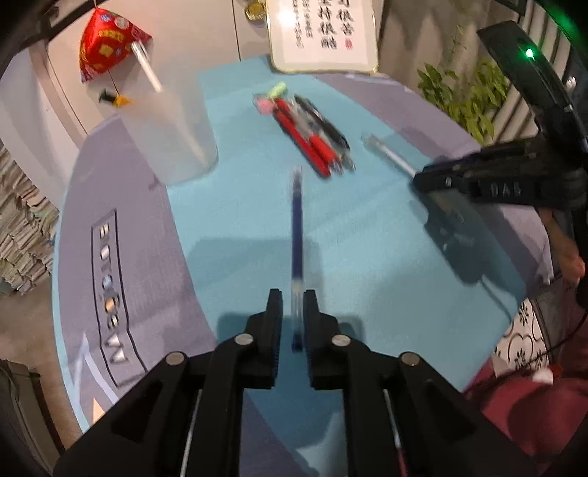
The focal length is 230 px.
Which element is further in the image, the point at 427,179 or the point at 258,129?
the point at 258,129

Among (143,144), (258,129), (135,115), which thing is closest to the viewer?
(135,115)

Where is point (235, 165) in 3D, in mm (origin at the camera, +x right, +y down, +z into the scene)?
(-56, -69, 196)

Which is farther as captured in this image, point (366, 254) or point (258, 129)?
point (258, 129)

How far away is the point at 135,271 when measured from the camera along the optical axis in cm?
14.6

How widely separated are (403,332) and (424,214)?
0.10m

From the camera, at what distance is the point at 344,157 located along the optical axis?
0.19 m

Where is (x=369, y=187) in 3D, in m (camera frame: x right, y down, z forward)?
(0.063, -0.044, 0.182)

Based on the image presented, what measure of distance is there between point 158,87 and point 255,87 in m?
0.21

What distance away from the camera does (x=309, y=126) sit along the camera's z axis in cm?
21.0

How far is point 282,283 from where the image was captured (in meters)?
0.14

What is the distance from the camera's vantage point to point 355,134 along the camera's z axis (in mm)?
218

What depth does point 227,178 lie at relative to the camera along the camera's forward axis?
0.19 meters

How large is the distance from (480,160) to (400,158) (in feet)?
0.27

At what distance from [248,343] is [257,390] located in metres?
0.07

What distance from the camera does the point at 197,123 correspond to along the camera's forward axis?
0.15 m

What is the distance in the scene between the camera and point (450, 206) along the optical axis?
17.4 cm

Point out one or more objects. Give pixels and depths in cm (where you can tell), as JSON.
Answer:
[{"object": "clear pen", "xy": [147, 68]}, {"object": "pale green highlighter", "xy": [278, 89], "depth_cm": 24.4}, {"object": "frosted plastic cup", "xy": [173, 136], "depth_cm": 14.1}, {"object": "blue pen", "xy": [297, 235], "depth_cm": 16.0}]
